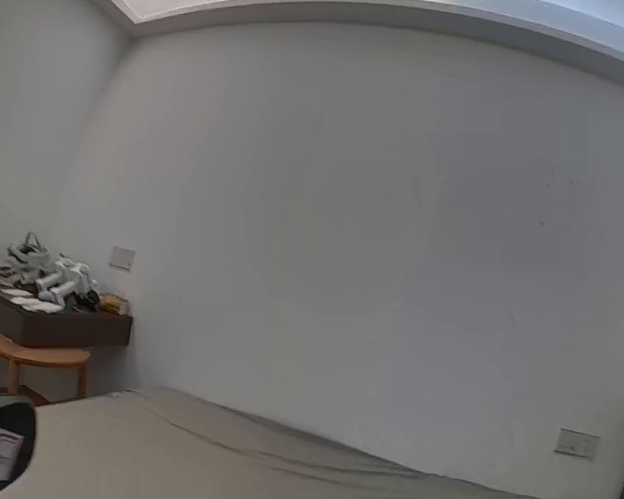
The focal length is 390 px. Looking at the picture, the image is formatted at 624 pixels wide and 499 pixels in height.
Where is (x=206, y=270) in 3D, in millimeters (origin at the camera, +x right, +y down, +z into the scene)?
(-457, 75, 1695)

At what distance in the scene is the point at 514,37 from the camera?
1447 mm

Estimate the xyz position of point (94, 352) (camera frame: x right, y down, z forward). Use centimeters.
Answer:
(-116.0, 44.0, 184.5)

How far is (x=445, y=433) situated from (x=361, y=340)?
1.548 feet

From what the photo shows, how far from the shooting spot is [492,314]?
1.285 metres

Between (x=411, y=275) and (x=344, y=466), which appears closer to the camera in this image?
(x=344, y=466)

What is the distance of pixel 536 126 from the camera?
139.7 cm

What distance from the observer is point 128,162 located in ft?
6.577

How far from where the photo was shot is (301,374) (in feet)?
4.793

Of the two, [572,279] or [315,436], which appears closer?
[572,279]

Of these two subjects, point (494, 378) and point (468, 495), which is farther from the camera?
point (494, 378)

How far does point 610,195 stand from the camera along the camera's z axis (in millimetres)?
1237

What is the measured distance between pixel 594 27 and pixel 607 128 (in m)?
0.534

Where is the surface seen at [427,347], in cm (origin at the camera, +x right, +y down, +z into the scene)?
(41.2, 35.0, 133.2)

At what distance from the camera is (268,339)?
153.4 centimetres

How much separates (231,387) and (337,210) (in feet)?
2.725

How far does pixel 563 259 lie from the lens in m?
1.244

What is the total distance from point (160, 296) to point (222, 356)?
43.6 centimetres

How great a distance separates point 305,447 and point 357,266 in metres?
0.695

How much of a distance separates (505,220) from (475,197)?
146mm

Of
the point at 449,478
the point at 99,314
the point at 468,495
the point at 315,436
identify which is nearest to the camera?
the point at 468,495

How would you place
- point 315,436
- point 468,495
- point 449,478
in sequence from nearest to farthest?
point 468,495 < point 449,478 < point 315,436

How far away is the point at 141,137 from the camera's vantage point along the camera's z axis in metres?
2.014
